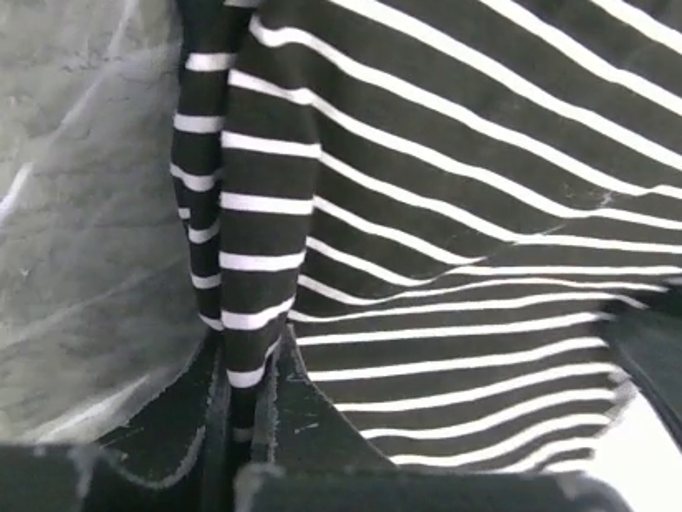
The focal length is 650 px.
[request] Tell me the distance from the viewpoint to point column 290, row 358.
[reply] 0.117 m
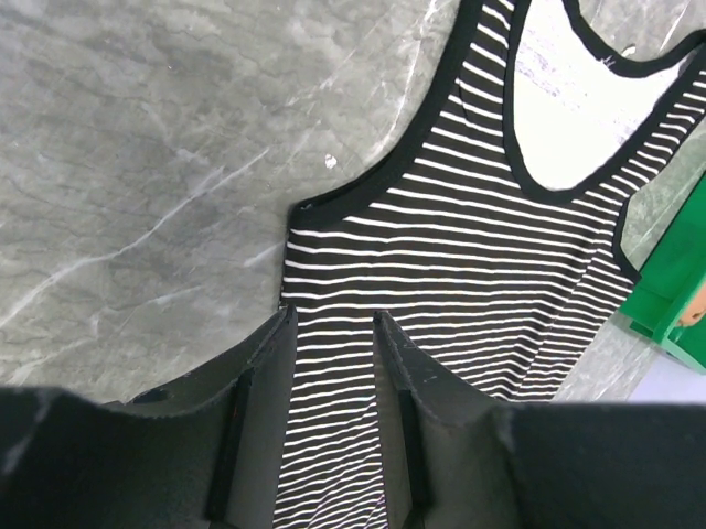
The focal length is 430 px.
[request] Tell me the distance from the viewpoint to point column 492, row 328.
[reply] 0.374 m
